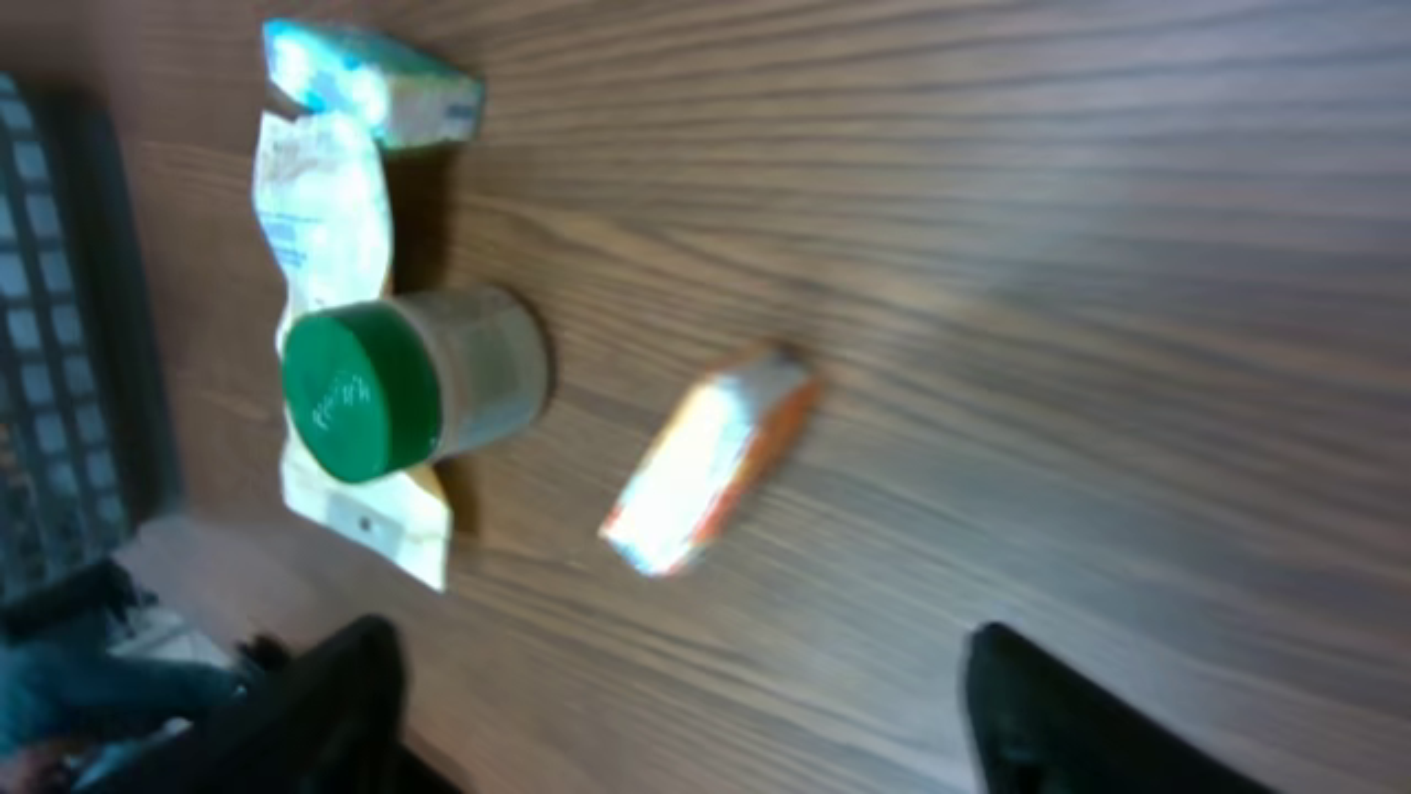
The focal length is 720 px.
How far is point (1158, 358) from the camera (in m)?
0.189
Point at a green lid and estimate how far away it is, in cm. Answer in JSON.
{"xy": [360, 376], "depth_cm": 24.8}
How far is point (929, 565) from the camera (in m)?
0.239
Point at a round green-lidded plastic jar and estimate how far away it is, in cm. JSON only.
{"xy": [413, 371], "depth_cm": 25.4}
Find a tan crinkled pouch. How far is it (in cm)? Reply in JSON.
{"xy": [320, 186], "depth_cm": 30.4}
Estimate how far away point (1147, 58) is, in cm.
17.5
